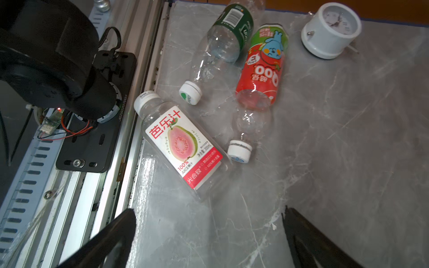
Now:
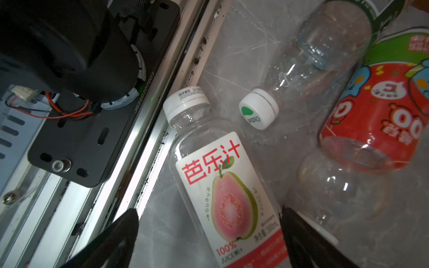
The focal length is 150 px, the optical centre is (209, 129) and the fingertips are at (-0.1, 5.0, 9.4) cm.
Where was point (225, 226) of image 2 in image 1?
[179, 153]
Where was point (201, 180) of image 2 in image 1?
[161, 134]
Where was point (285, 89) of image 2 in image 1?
[201, 77]
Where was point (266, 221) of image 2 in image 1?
[203, 145]
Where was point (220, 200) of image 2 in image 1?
[173, 141]
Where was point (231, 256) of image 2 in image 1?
[187, 168]
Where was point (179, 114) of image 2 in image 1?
[143, 107]
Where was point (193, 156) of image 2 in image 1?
[154, 124]
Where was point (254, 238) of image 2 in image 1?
[197, 155]
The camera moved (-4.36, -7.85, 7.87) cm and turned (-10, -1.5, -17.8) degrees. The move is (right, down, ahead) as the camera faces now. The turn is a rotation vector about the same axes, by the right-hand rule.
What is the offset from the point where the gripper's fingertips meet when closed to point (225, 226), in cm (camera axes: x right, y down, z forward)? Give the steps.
Same point in image 1: (179, 153)
Lens distortion: small
With the camera's turn undone = (179, 153) rotated by (10, 1.5, 17.8) degrees = (181, 117)
Disparity in y = 117 - 226 = -109 px
Pixels from centre = 117 - 129 = -12 px
Depth = (focal length * move down - pixels from centre * move ahead) / disparity = (150 * (-7.85) - (-12) * 7.87) / (-109) = (-1177.5 - (-94.44)) / (-109) = -1083.06 / (-109) = 9.9 cm
Right of the camera ~ 1.1 cm
Down from the camera ~ 5.9 cm
Offset = (right, down, depth) - fingertips = (1.1, 5.9, 9.9) - (-0.1, 5.0, 9.4) = (1.2, 0.9, 0.5) cm
Between the fingers? maybe
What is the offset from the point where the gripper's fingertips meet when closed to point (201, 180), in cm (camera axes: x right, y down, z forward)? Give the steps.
Same point in image 1: (161, 134)
Lens distortion: small
With the camera's turn undone = (161, 134) rotated by (10, 1.5, 17.8) degrees = (169, 94)
Disparity in y = 94 - 180 = -86 px
Pixels from centre = 94 - 129 = -35 px
Depth = (focal length * move down - pixels from centre * move ahead) / disparity = (150 * (-7.85) - (-35) * 7.87) / (-86) = (-1177.5 - (-275.45)) / (-86) = -902.05 / (-86) = 10.5 cm
Right of the camera ~ -0.5 cm
Down from the camera ~ 3.3 cm
Offset = (right, down, depth) - fingertips = (-0.5, 3.3, 10.5) - (-0.1, 5.0, 9.4) = (-0.4, -1.7, 1.1) cm
Between the fingers? no
